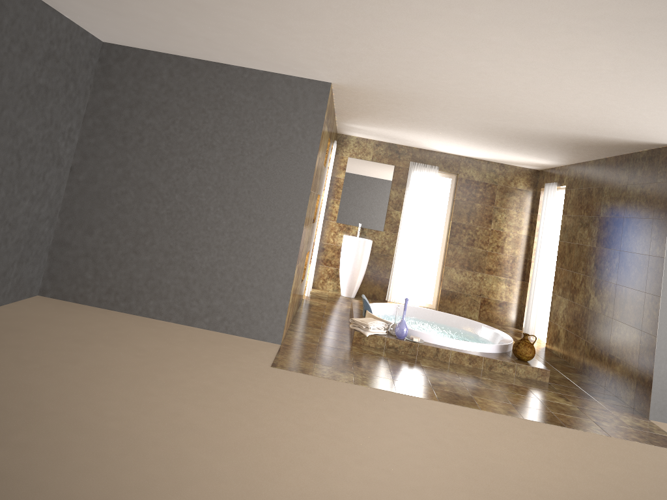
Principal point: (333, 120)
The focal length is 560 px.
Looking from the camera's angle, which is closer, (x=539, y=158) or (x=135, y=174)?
(x=135, y=174)

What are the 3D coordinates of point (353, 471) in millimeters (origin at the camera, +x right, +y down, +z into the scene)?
(104, 1842, 2958)

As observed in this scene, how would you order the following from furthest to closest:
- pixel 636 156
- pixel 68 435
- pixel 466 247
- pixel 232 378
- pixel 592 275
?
pixel 466 247 → pixel 592 275 → pixel 636 156 → pixel 232 378 → pixel 68 435

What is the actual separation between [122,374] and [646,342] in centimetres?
460

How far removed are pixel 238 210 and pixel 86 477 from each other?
3.01 meters

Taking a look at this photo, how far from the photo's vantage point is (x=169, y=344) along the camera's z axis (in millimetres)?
4533

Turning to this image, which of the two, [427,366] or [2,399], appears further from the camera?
[427,366]

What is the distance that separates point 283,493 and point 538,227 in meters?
7.09

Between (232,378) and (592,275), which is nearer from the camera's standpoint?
(232,378)

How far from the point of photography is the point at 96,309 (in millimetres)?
5171

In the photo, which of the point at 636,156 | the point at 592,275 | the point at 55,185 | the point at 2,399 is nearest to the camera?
the point at 2,399

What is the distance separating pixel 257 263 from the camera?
5.28m

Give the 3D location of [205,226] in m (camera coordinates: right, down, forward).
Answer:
(-1.21, 1.01, 5.34)

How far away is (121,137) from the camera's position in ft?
18.0

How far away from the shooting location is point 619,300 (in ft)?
19.3

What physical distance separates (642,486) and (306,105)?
3819mm

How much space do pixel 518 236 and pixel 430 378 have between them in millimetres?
4538

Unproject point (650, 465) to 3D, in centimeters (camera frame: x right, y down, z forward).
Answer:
(217, 237, 386)

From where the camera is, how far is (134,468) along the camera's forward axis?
2576mm

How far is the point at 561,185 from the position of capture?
809cm

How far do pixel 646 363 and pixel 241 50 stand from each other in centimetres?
467

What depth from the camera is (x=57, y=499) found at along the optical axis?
2236mm

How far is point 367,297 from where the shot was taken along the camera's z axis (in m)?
8.90
